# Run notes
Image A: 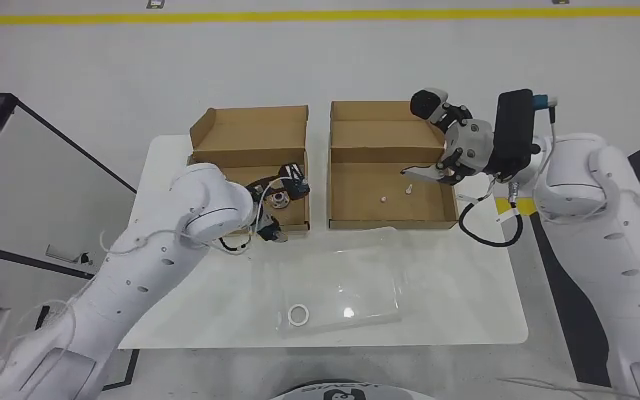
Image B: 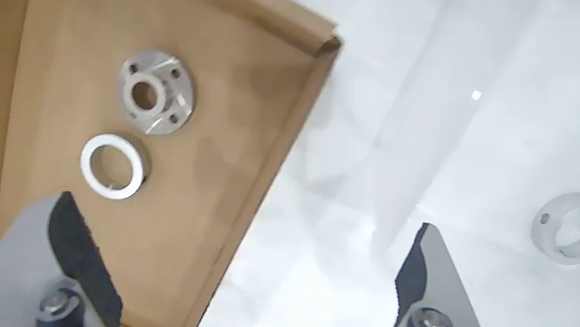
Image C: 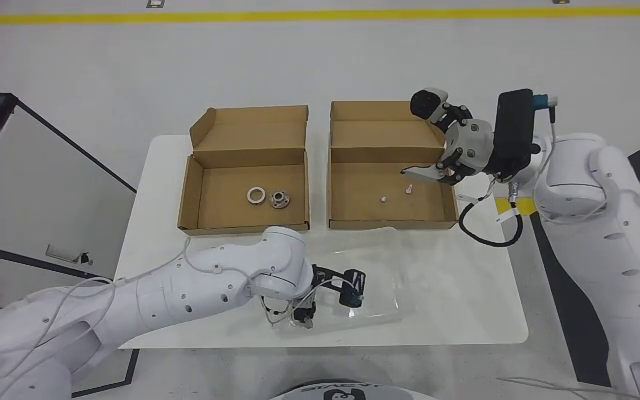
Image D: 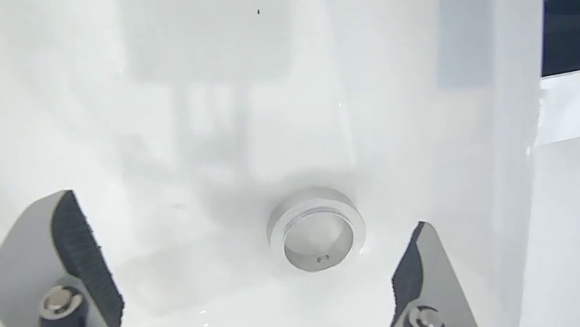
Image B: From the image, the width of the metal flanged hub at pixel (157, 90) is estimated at 47 millimetres.
